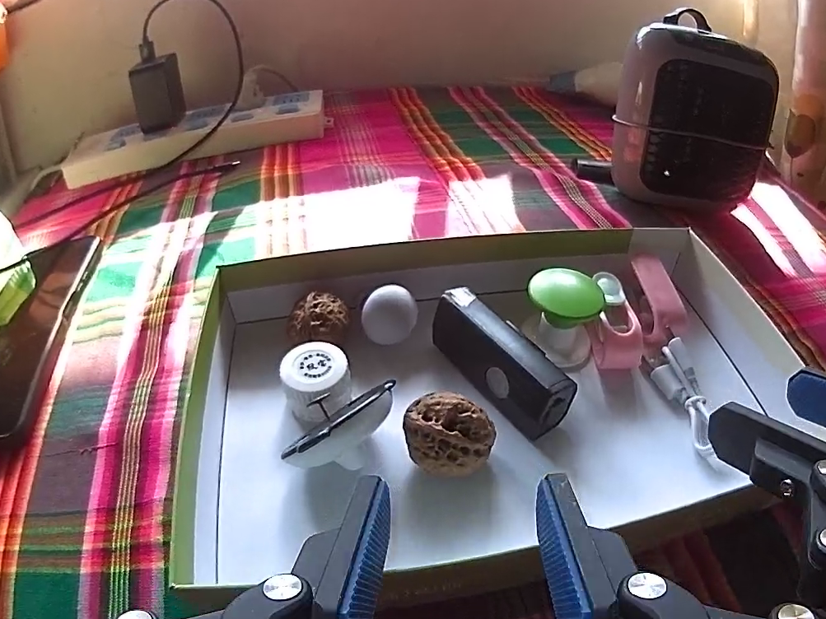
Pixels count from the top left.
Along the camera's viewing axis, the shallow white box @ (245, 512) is 16 centimeters out.
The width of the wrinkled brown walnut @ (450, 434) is 3 centimeters.
